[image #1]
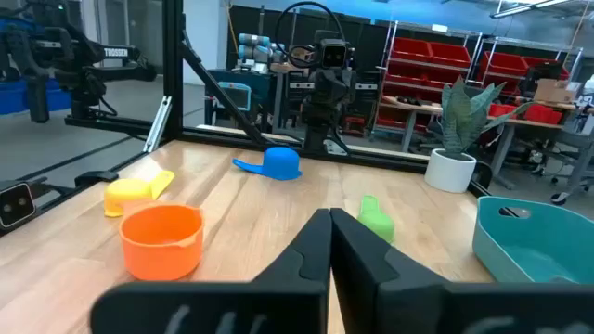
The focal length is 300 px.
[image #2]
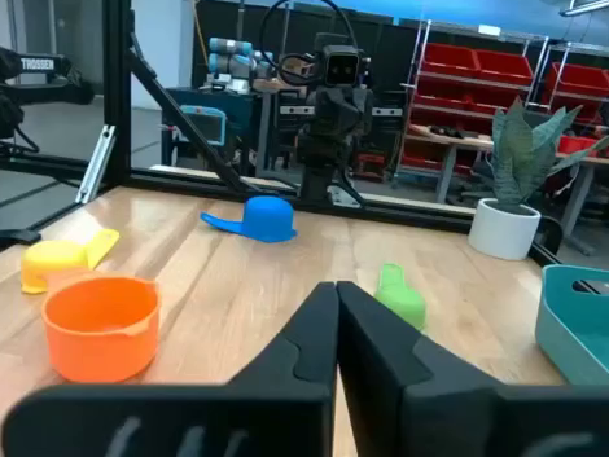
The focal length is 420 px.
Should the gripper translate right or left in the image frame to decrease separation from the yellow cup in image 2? left
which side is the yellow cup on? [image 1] left
